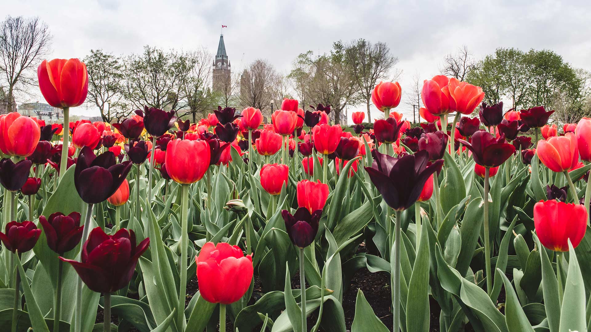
To fit around the tall tulip stem seen at (182, 257), the fingers should spread 0.9 cm.
The orange-red tulip seen at (63, 82) has a width of 7.5 cm.
Between the deep maroon tulip seen at (108, 260) and the tall tulip stem seen at (182, 257), the one lying at greater depth is the tall tulip stem.
As the crow flies, the tall tulip stem seen at (182, 257) to the deep maroon tulip seen at (108, 260) is 15.7 cm.
The distance between the lens and the orange-red tulip seen at (63, 82) is 58.4 cm.
The deep maroon tulip seen at (108, 260) has a width of 7.1 cm.
